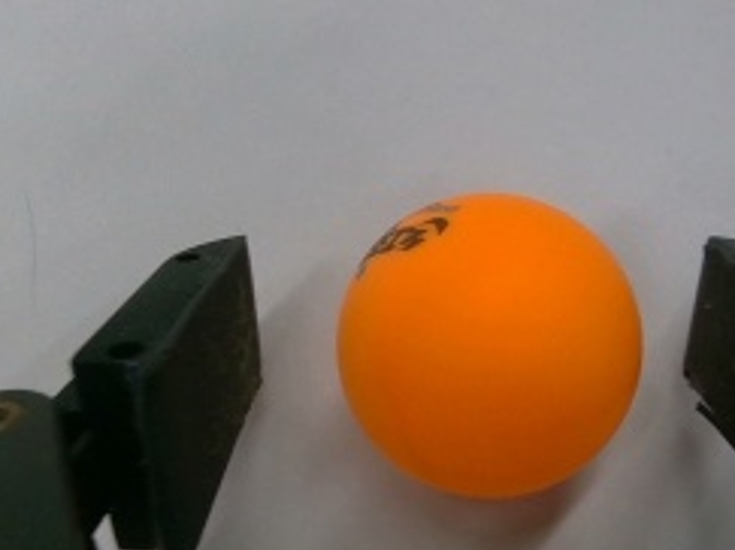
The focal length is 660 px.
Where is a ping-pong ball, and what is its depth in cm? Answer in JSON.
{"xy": [488, 346], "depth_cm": 7.2}
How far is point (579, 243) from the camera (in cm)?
7.8
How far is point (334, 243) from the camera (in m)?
0.11
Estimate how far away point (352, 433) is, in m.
0.10
